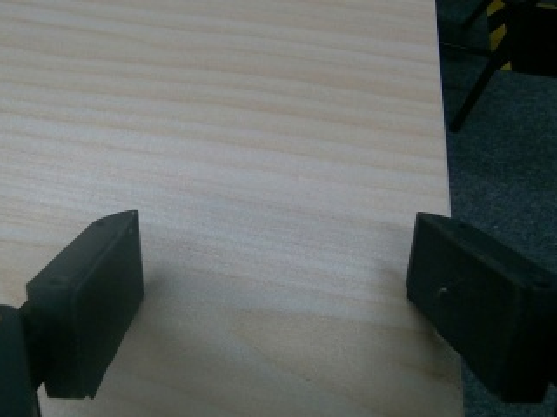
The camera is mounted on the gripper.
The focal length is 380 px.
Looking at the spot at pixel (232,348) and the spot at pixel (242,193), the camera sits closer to the spot at pixel (232,348).
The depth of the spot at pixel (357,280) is 11 centimeters.
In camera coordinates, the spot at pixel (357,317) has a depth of 10 centimeters.
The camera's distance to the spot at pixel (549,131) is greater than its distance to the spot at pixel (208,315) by 100 centimeters.
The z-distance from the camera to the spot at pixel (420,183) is 13 centimeters.
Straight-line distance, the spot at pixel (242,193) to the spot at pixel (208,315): 4 centimeters.
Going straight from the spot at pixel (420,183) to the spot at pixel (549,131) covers 120 centimeters.
